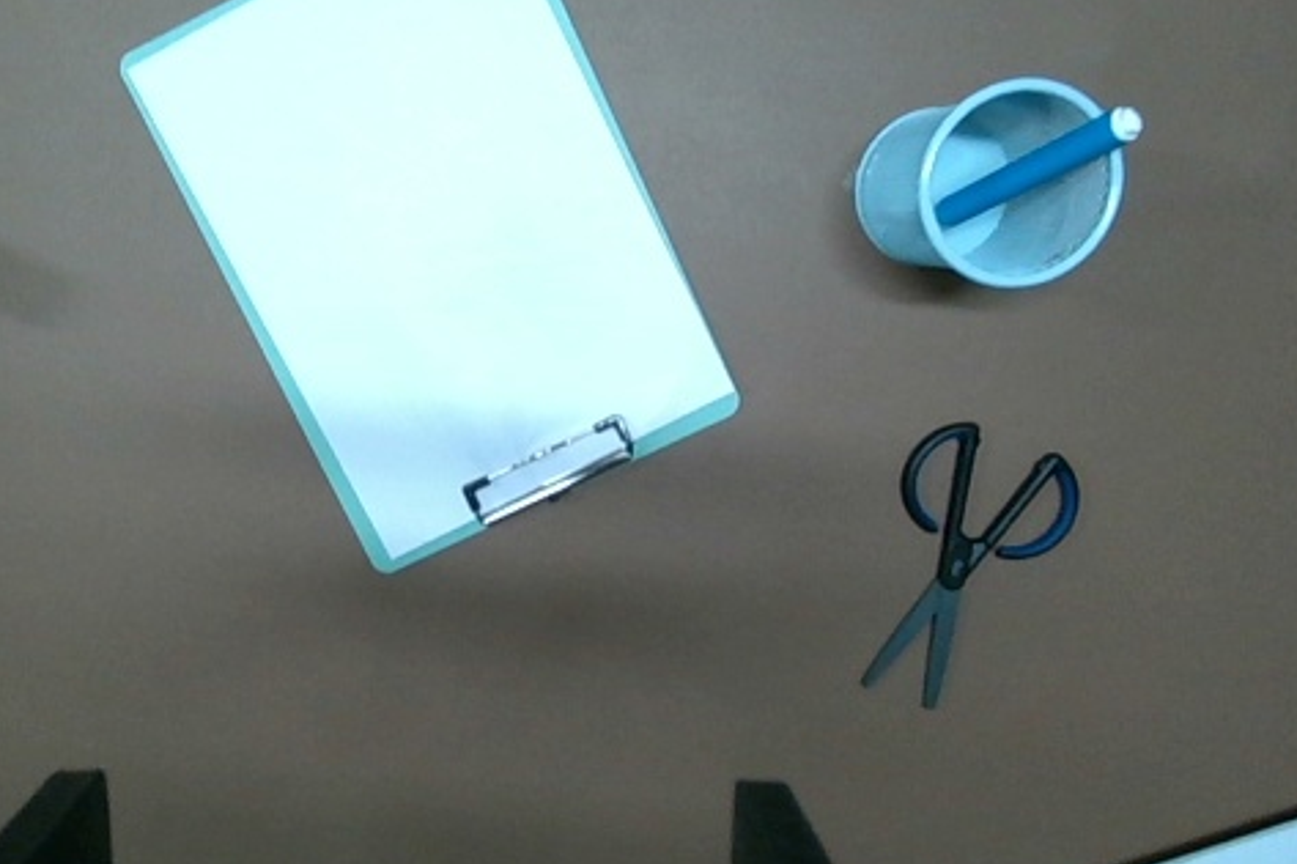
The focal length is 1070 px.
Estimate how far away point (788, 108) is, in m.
0.551
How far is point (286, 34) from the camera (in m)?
0.549
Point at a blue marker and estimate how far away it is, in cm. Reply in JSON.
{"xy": [1117, 127], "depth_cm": 44.0}
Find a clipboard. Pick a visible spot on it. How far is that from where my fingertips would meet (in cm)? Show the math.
Where the fingertips would meet: at (430, 805), depth ≈ 16.4 cm
Clipboard: at (388, 133), depth ≈ 55.6 cm
Ahead = object depth - fingertip depth = 55.6 - 16.4 = 39.2 cm
Right of the fingertips ≈ -4.8 cm
Down from the fingertips ≈ -21.0 cm
Distance = sqrt(ahead^2 + right^2 + down^2) = sqrt(39.2^2 + (-4.8)^2 + (-21.0)^2) = 44.7 cm
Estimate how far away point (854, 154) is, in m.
0.554
